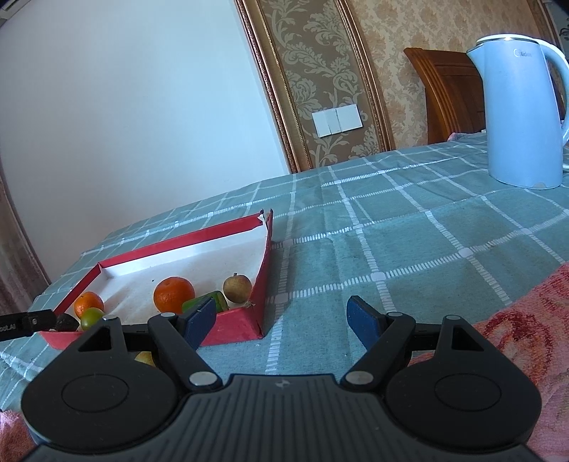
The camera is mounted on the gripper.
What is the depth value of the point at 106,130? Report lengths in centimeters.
77.6 centimeters
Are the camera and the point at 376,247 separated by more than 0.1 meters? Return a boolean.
True
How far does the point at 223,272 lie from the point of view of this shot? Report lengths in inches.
12.0 inches
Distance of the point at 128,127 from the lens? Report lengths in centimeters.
79.5 centimeters
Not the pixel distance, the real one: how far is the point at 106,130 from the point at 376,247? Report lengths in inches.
39.1 inches
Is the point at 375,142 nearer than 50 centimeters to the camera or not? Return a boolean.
False
